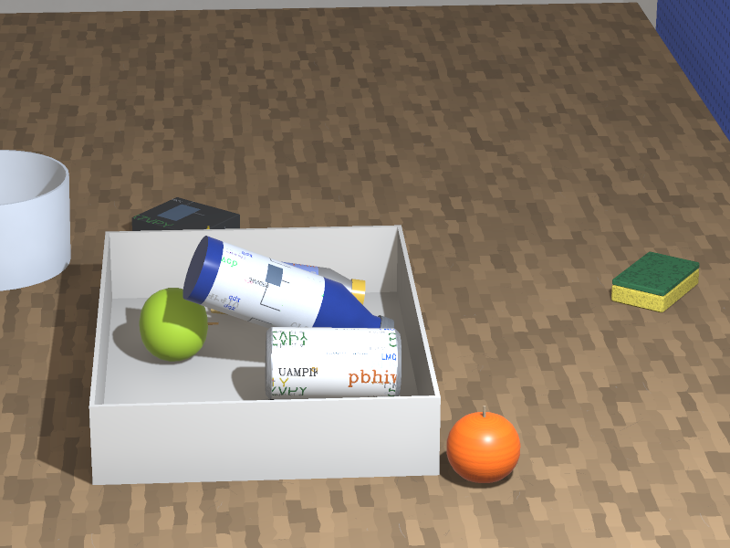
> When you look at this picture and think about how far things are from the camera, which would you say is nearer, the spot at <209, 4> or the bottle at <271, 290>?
The bottle at <271, 290> is closer to the camera.
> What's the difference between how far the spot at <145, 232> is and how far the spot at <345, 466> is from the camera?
Looks like 0.33 m.
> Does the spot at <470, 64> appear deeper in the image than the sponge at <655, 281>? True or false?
True
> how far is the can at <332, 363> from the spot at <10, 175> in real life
It comes to 0.58 m.
